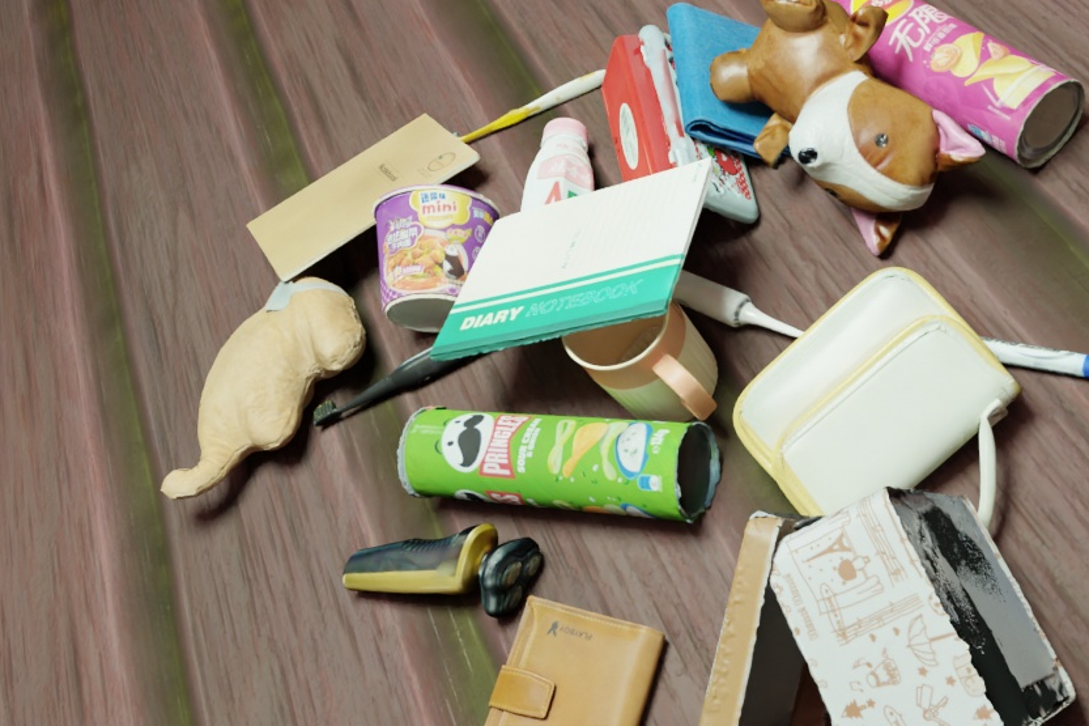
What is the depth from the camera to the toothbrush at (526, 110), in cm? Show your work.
Edge pixels: (459, 139), (606, 73)
Physical span across the line of sight ≈ 15.2 cm
Span in the image = sqrt((606 - 459)^2 + (139 - 73)^2) = 161 px
Focal length ≈ 1200 px
Depth = focal length * physical span / span in the image = 1200 * 15.2 / 161 = 113.3 cm
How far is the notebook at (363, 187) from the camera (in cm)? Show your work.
Edge pixels: (264, 255), (455, 134)
Physical span across the line of sight ≈ 21.2 cm
Span in the image = sqrt((455 - 264)^2 + (255 - 134)^2) = 226 px
Depth = focal length * physical span / span in the image = 1200 * 21.2 / 226 = 112.6 cm
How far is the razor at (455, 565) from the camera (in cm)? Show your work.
Edge pixels: (353, 554), (532, 587)
Physical span across the line of sight ≈ 13.6 cm
Span in the image = sqrt((532 - 353)^2 + (587 - 554)^2) = 182 px
Depth = focal length * physical span / span in the image = 1200 * 13.6 / 182 = 89.7 cm
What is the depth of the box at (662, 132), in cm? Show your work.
Edge pixels: (627, 34), (745, 224)
Physical span across the line of sight ≈ 18.6 cm
Span in the image = sqrt((745 - 627)^2 + (224 - 34)^2) = 224 px
Depth = focal length * physical span / span in the image = 1200 * 18.6 / 224 = 99.6 cm
